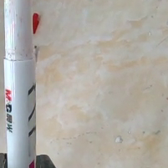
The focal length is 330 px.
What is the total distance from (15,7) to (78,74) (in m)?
0.344

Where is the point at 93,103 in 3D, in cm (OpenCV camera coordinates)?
(1.1, 2.4, 40.3)

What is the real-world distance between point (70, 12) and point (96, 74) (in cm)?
13.1

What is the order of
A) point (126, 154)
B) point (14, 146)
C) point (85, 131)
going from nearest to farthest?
point (14, 146)
point (126, 154)
point (85, 131)

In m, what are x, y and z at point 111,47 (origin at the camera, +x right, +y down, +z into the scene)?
(0.033, -0.045, 0.426)

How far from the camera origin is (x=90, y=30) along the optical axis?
0.462 metres

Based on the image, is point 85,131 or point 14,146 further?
point 85,131

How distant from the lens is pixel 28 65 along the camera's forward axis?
0.334 feet

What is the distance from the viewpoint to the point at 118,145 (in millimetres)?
358

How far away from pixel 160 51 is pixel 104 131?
10.7 cm

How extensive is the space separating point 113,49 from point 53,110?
0.109 metres

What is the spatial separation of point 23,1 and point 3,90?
0.445 metres

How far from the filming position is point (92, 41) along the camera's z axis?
17.74 inches

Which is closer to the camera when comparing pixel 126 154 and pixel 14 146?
pixel 14 146

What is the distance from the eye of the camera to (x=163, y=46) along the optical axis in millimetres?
381

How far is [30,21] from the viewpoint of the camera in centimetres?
10.0

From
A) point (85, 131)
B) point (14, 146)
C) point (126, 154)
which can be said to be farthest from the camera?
point (85, 131)

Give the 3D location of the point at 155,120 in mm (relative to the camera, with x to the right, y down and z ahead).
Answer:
(72, 38, 347)

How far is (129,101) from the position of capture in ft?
1.230

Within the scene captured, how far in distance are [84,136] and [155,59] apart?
118 mm

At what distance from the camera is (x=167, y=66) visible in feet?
1.205

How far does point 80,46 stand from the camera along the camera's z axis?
0.460 meters
